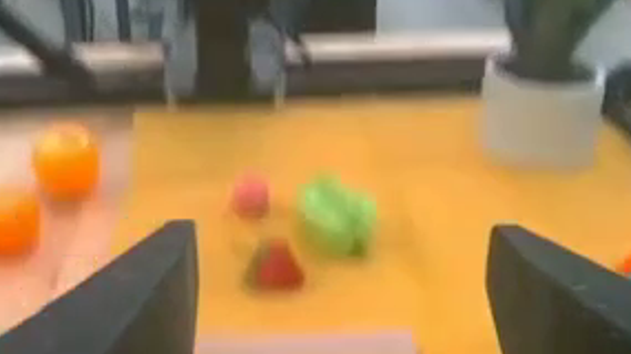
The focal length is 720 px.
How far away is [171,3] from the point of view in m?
0.666

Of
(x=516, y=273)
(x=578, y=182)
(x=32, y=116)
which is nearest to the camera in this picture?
(x=516, y=273)

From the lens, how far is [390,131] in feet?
2.223

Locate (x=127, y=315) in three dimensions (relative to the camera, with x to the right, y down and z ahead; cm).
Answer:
(-2.1, 1.5, 7.8)

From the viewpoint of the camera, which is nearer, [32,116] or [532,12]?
[532,12]

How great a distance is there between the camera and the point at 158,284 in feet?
0.282

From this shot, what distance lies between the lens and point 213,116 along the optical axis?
0.703 metres

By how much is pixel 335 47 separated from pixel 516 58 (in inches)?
10.57

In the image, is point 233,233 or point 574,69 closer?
point 233,233

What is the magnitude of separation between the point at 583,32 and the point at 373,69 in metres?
0.244

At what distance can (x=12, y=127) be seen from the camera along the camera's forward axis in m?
0.678

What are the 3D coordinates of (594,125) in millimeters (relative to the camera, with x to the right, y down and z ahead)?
(230, -44, 614)

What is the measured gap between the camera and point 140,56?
0.797m

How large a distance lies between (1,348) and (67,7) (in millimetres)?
2051

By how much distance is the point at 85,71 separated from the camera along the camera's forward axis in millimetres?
711

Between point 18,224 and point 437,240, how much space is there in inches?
11.55

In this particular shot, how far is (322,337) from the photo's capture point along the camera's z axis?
43.0 cm

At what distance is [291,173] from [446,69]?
10.19 inches

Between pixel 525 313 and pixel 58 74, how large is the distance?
68.6 cm

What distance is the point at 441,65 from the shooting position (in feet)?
2.589

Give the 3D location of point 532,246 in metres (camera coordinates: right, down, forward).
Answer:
(0.029, 0.009, 0.098)

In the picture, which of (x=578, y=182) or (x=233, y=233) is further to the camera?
(x=578, y=182)

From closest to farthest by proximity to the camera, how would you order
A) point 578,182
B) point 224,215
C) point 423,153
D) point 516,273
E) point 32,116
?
1. point 516,273
2. point 224,215
3. point 578,182
4. point 423,153
5. point 32,116
